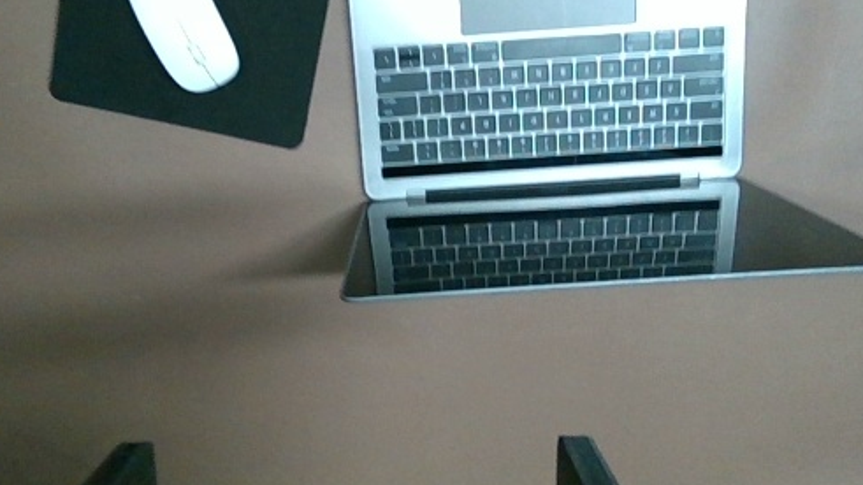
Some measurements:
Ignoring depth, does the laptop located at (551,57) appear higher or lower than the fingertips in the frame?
higher

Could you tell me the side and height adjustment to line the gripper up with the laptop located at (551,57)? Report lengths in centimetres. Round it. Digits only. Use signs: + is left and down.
-12, -14

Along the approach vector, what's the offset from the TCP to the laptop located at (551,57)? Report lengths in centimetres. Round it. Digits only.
38

